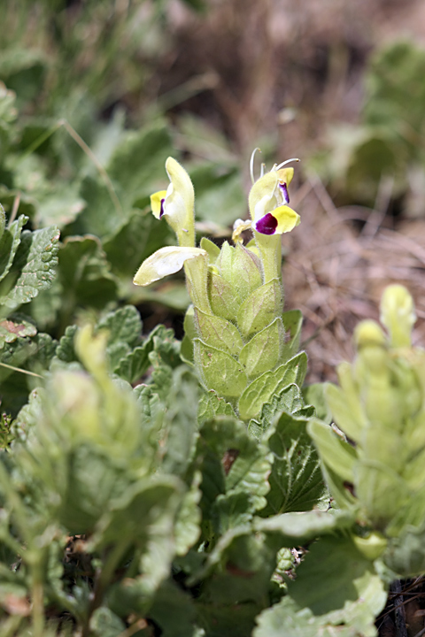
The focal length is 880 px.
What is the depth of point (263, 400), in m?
0.180
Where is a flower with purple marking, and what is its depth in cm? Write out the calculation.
Position in the image: (176, 203)
Opposite edges: (169, 157), (183, 245)
Size in the image = √((183 − 169)² + (245 − 157)²) = 89 px
Physical size ≈ 1.8 cm
Depth = focal length × physical size ÷ size in the image = 880 × 1.8 ÷ 89 = 17.8 cm
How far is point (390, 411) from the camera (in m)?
0.146
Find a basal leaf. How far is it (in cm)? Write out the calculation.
Position in the image: (181, 422)
Opposite edges: (175, 474), (186, 367)
Size in the image = √((186 − 175)² + (474 − 367)²) = 108 px
Physical size ≈ 1.8 cm
Depth = focal length × physical size ÷ size in the image = 880 × 1.8 ÷ 108 = 14.7 cm
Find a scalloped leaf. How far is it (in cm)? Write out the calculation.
Position in the image: (293, 468)
Opposite edges: (289, 414), (297, 510)
Size in the image = √((297 − 289)² + (510 − 414)²) = 96 px
Physical size ≈ 1.9 cm
Depth = focal length × physical size ÷ size in the image = 880 × 1.9 ÷ 96 = 17.4 cm
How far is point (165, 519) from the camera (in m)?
0.141
